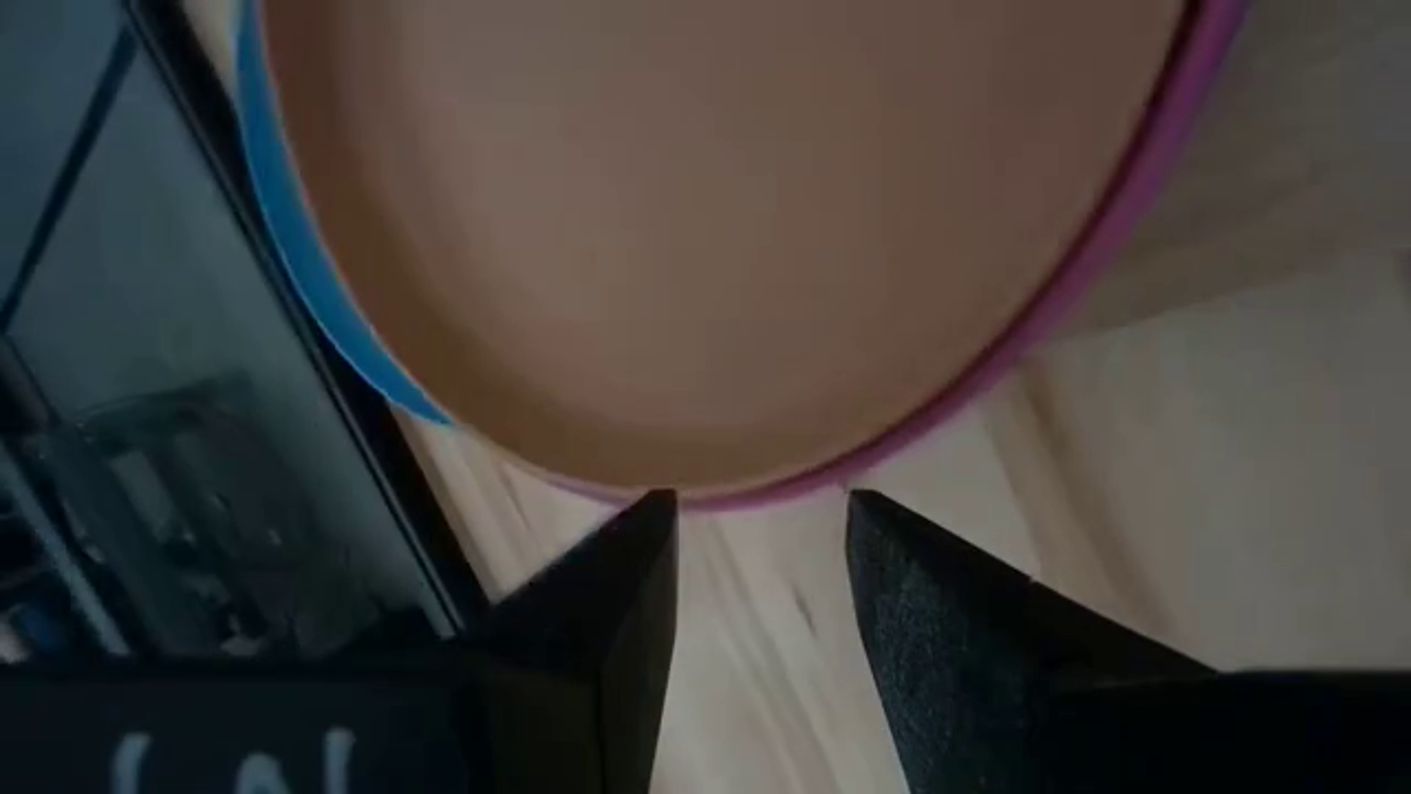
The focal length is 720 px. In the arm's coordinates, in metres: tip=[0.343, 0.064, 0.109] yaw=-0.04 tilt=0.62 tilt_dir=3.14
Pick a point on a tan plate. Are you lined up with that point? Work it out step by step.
Tan plate: at (697, 217)
Going straight down, the gripper lands at: (870, 450)
Gap right in the picture ≈ -0.059 m
Gap up in the picture ≈ 0.037 m
Picture right, in the arm's axes = (cos(yaw), sin(yaw)) = (cos(-0.04), sin(-0.04)) = (0.999, -0.040)
Picture up, in the arm's axes = (-sin(yaw), cos(yaw)) = (0.040, 0.999)
Move = gap right × picture right + gap up × picture up = -0.059 × (0.999, -0.040) + 0.037 × (0.040, 0.999) = (-0.057, 0.039) m
Target = tip + move = (0.343, 0.064) + (-0.057, 0.039) = (0.286, 0.103) m
Distance to move = √((-0.057)² + 0.039²) = 0.069 m
Lined up (within 0.02 m)? 0.069 ≥ 0.02, so no
